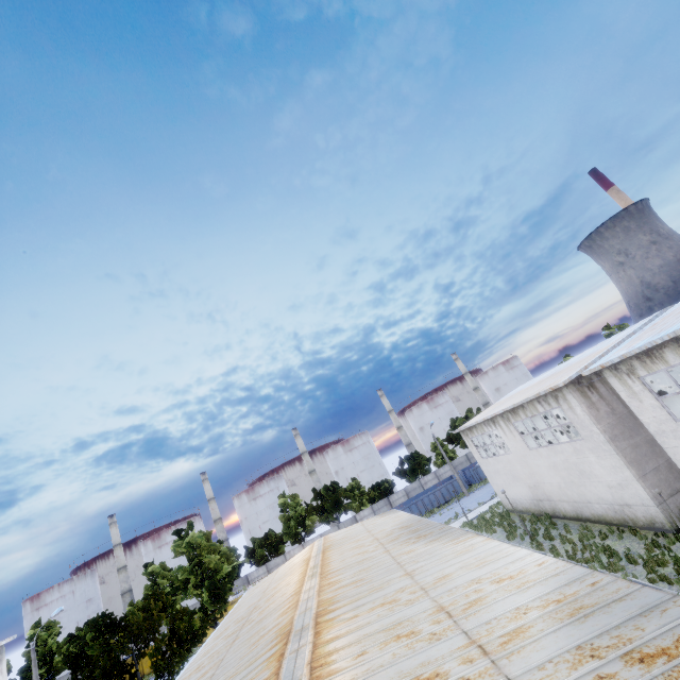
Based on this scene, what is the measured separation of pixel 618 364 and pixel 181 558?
89.6 m

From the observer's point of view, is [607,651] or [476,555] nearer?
[607,651]

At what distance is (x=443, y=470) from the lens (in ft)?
181

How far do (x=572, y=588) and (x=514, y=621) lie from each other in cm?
142

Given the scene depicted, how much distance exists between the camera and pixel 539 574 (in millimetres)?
7758

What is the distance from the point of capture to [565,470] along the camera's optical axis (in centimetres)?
2120

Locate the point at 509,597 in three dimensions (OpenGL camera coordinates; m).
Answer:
(3.60, -5.47, -7.22)

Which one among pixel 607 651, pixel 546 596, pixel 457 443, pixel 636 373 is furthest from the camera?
pixel 457 443

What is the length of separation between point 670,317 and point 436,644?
57.1 feet

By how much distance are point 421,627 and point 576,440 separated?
16.8 metres

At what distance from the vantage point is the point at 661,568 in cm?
1419

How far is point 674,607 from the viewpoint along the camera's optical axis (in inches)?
203

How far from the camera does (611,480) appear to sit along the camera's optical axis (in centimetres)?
1814

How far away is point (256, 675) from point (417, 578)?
16.3ft

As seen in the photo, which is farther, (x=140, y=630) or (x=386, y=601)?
(x=140, y=630)

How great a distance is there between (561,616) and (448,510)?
4104cm

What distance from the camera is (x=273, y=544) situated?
53.8 metres

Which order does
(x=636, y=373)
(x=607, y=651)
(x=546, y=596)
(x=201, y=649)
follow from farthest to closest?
(x=201, y=649)
(x=636, y=373)
(x=546, y=596)
(x=607, y=651)

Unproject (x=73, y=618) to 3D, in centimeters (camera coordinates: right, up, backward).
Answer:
(-5568, -5834, -7112)

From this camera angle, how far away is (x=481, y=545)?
1116 centimetres

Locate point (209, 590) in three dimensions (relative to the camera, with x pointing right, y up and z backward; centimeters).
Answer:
(-1015, -1951, -2652)

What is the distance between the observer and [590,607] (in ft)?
19.3
